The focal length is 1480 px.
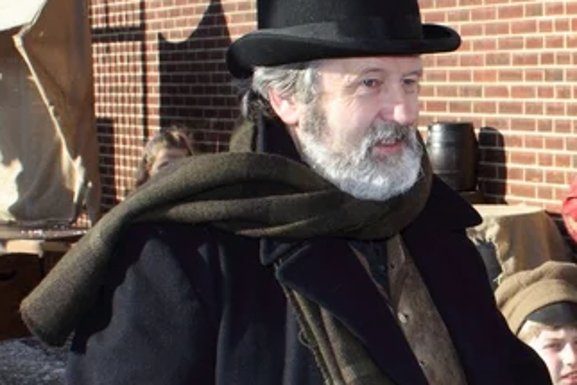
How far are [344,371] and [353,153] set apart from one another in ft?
1.14

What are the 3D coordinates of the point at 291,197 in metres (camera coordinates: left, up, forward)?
(0.00, -0.01, 2.25)

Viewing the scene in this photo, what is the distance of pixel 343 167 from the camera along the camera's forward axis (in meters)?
2.31

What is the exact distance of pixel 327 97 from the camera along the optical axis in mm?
2333

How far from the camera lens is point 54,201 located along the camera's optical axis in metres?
11.3

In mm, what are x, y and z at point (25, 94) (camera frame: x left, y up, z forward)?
(2053, 770, 11698)

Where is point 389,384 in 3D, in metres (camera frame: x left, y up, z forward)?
(-0.15, -0.29, 2.22)

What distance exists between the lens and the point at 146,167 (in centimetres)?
724

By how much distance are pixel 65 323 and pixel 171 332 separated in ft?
0.57

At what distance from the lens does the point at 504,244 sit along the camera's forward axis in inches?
278

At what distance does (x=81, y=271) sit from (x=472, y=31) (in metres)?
6.19

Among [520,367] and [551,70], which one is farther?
[551,70]

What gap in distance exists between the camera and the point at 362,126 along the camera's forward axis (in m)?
2.30

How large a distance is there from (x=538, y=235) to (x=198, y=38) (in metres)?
4.66

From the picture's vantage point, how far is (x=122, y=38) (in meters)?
12.6

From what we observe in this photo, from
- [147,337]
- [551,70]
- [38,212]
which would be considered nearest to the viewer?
[147,337]

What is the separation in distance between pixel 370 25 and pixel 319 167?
235 millimetres

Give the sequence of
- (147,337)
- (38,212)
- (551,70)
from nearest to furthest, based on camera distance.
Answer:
(147,337) < (551,70) < (38,212)

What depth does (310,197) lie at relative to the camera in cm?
226

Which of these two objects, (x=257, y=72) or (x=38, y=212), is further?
(x=38, y=212)

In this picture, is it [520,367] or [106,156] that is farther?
[106,156]

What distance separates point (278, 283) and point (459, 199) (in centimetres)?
43

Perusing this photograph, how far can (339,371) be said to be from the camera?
219 cm
